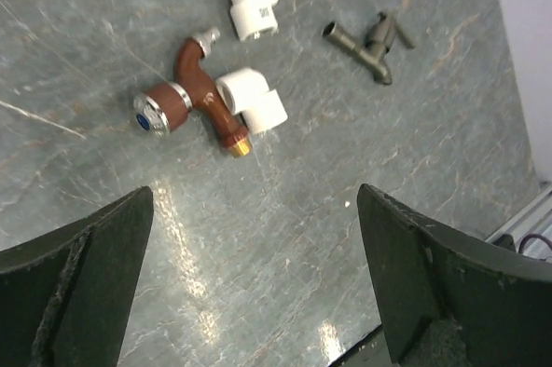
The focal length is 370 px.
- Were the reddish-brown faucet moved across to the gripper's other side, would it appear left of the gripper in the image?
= no
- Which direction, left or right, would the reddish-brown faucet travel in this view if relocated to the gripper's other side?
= right
